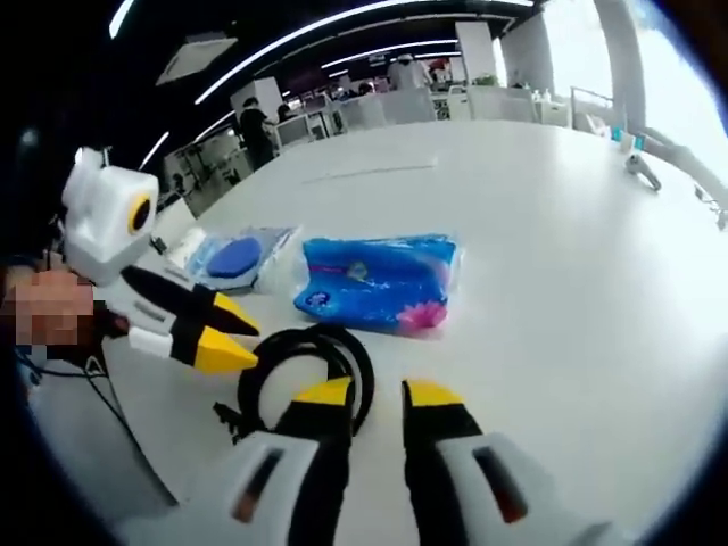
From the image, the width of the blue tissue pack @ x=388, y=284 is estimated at 7.6 centimetres.
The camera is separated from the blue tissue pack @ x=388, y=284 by 19.6 centimetres.
